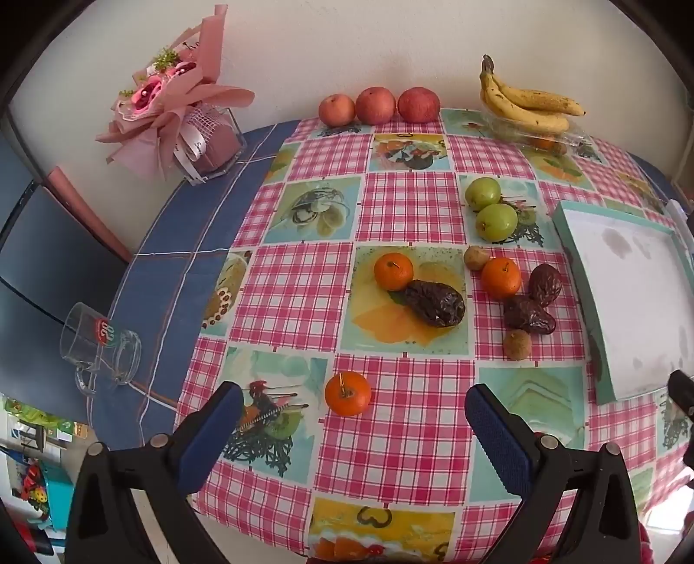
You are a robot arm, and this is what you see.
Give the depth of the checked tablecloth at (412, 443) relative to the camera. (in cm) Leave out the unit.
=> 18.6
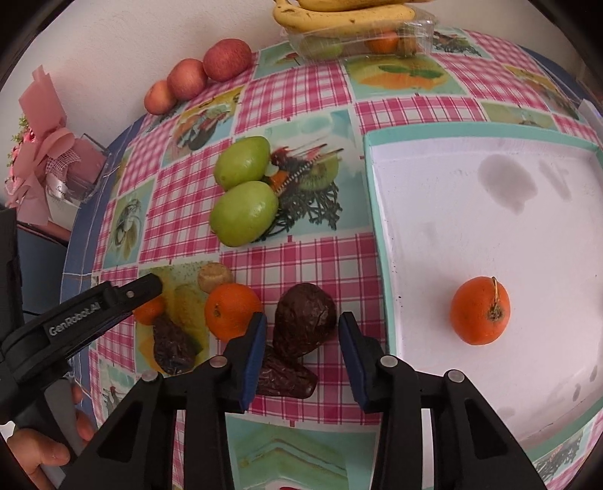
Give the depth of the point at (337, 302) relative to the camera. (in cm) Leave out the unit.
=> 14.0
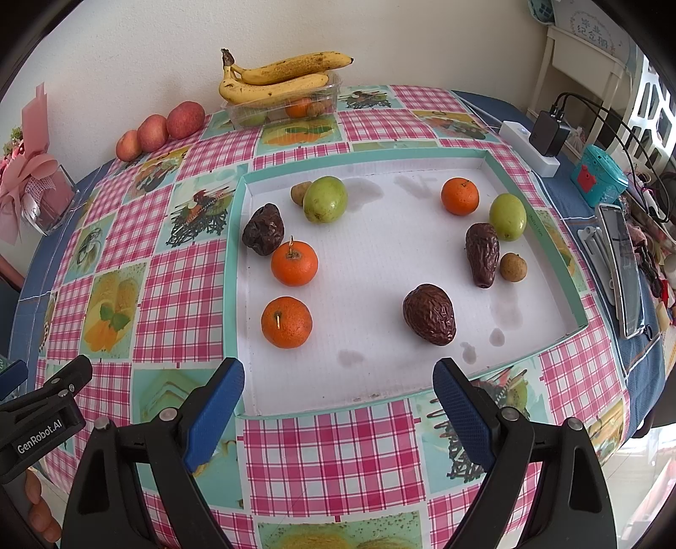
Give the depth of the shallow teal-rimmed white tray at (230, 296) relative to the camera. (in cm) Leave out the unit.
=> 18.6
